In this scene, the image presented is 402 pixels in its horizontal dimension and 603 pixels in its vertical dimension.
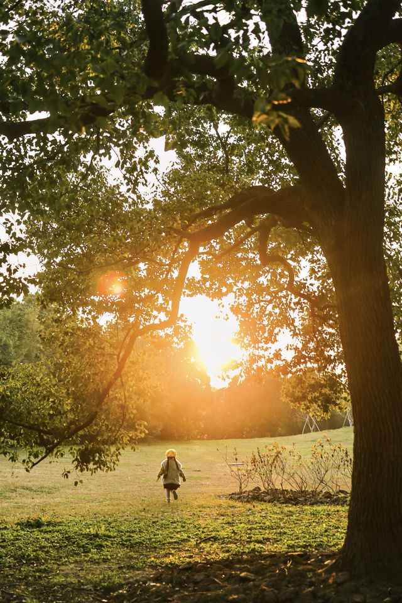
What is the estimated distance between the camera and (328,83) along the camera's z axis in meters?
10.5

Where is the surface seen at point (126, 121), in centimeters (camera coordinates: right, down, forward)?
(-139, -336, 922)

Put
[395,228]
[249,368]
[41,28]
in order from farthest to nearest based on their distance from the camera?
[249,368]
[395,228]
[41,28]

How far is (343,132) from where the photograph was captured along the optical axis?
6.76 m

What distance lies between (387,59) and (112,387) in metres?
9.29

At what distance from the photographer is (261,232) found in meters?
9.91

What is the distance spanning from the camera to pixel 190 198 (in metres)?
10.9

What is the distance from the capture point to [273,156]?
490 inches

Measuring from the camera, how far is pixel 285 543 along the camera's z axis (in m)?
9.16

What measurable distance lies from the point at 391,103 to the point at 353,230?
20.7 feet

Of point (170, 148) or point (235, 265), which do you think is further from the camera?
point (235, 265)

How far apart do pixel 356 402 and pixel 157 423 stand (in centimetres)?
5028

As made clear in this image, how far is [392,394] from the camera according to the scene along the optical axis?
20.1ft

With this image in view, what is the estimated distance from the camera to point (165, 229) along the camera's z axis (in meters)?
9.82

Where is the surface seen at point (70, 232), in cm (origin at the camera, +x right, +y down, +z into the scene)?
(-296, -156, 1122)

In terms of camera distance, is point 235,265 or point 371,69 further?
point 235,265

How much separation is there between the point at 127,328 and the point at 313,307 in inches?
181

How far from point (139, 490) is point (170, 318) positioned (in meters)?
13.6

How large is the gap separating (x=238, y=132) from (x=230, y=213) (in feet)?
15.9

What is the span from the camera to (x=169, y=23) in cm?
684

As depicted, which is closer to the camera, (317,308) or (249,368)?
(317,308)

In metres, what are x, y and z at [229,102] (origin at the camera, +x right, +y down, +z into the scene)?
(0.34, -2.39, 5.94)

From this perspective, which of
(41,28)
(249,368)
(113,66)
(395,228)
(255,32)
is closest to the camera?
(113,66)
